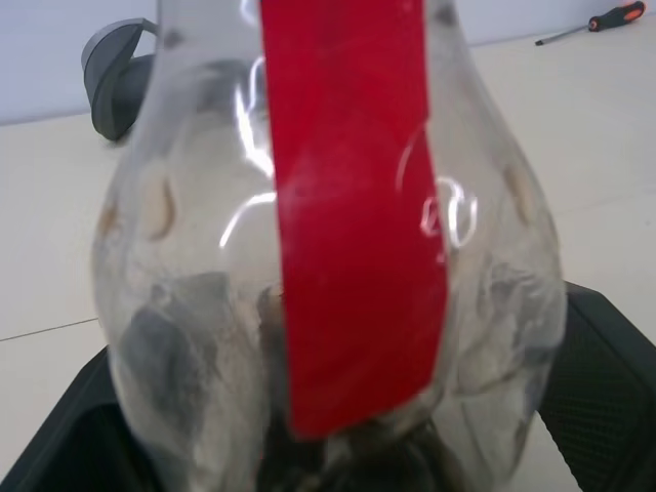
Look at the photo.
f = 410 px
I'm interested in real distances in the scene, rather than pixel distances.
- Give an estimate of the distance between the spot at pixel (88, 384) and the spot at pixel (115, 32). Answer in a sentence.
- Between the spot at pixel (88, 384) and the spot at pixel (115, 32), the distance is 36.5 cm.
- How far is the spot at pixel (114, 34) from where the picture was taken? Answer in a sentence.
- The z-distance from the camera to the spot at pixel (114, 34) is 33.1 cm.
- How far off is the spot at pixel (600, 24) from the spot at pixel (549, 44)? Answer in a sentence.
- The distance from the spot at pixel (549, 44) to the spot at pixel (600, 24) is 7.5 cm.
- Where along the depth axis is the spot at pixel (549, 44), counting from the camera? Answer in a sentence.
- Along the camera's viewing axis, the spot at pixel (549, 44) is 51.1 cm out.
